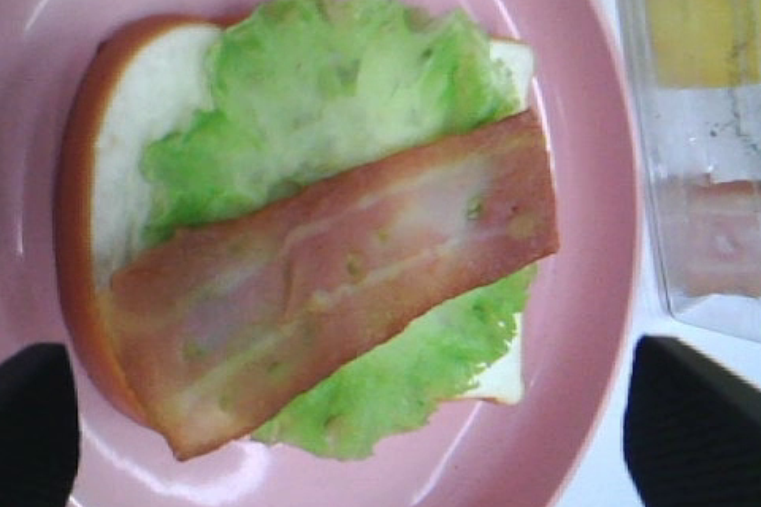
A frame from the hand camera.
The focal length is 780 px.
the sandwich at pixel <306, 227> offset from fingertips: Left by 9 mm, up by 0 mm, forward by 64 mm.
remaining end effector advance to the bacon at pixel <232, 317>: 46 mm.
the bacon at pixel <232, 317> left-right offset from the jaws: Left by 25 mm.
